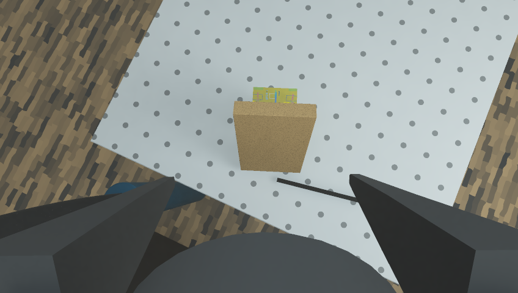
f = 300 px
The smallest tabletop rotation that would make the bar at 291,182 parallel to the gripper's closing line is 15°.
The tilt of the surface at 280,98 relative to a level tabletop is 0°.
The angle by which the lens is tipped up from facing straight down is 7°.
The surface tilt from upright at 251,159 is 22°.
